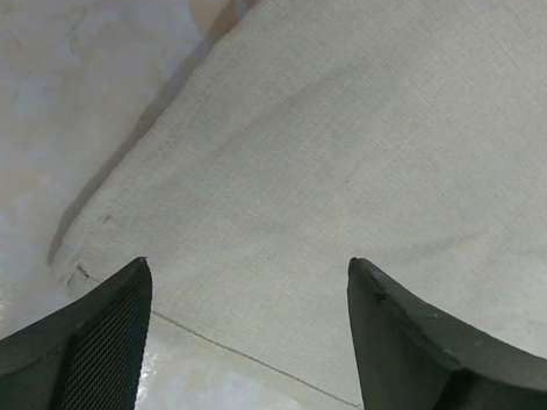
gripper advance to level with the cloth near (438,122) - 87mm
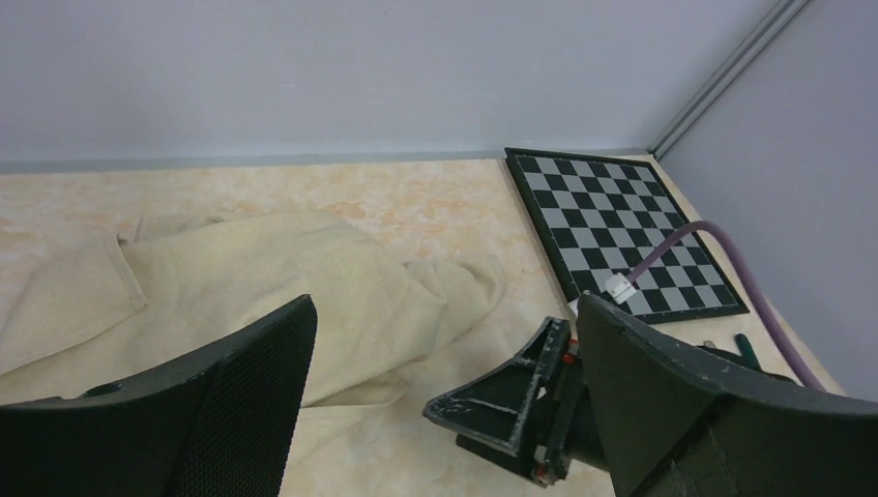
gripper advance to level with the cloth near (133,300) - 142mm
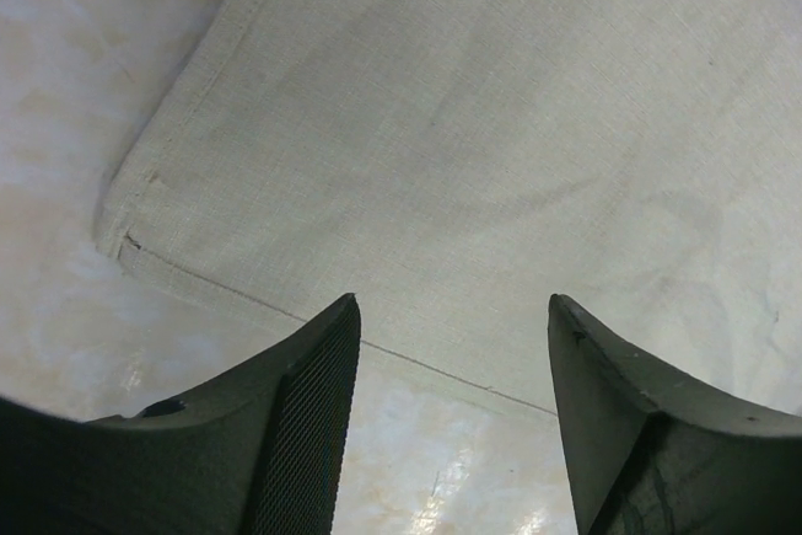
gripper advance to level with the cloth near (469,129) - 93mm
